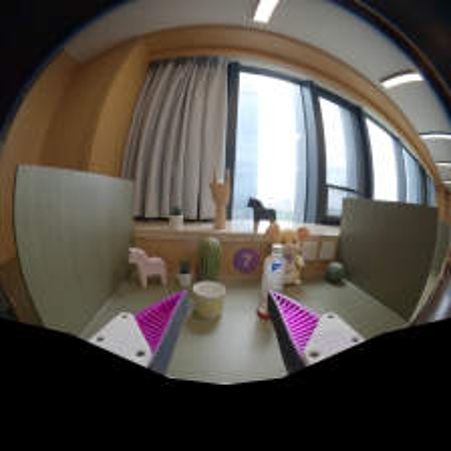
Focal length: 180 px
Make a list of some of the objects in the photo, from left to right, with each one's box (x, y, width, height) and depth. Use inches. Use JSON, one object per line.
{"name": "gray curtain", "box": [123, 56, 105, 163], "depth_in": 36.4}
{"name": "pink horse figurine", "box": [129, 248, 38, 40], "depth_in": 23.0}
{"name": "small potted plant", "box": [169, 205, 14, 25], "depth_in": 28.0}
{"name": "small potted plant", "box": [177, 260, 14, 28], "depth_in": 24.8}
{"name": "tall green cactus", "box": [199, 238, 22, 44], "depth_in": 25.3}
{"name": "wooden hand model", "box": [209, 167, 21, 63], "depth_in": 31.0}
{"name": "black horse figurine", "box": [248, 197, 28, 35], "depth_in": 31.4}
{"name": "clear plastic bottle", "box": [258, 244, 28, 76], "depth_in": 17.7}
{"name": "plush mouse toy", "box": [264, 223, 46, 61], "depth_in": 25.9}
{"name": "round green cactus", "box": [326, 262, 18, 22], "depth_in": 26.0}

